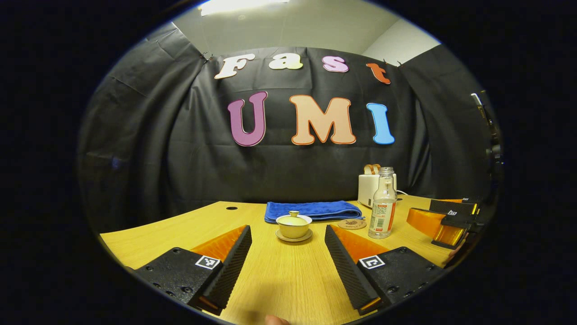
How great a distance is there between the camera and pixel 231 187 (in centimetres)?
73.3

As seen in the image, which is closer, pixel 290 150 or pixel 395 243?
pixel 395 243

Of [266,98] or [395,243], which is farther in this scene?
[266,98]

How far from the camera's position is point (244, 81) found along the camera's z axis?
750mm

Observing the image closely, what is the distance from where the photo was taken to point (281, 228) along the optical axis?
29.2 cm

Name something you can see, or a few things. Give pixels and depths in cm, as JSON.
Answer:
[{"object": "bottle", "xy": [382, 203], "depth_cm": 25.1}, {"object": "folded blue towel", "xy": [312, 210], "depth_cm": 47.3}, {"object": "round cork coaster", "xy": [352, 224], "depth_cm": 36.7}, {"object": "small pale teacup", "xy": [293, 226], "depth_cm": 28.0}]

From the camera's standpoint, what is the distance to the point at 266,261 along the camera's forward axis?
21.0 centimetres

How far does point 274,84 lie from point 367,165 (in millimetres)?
729

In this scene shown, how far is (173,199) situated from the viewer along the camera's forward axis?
59.6cm

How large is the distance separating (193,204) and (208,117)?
0.581 m

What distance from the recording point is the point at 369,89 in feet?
2.341

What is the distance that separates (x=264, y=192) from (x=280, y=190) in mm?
85

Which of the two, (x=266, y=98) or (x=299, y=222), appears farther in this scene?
(x=266, y=98)

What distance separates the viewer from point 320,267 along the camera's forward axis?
185mm

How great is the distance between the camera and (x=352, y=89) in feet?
2.375

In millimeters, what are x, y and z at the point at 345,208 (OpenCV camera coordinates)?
(193, 160, 429)

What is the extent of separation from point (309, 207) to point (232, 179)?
0.443 meters

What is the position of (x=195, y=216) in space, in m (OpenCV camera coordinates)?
(-0.341, 0.215, 0.428)
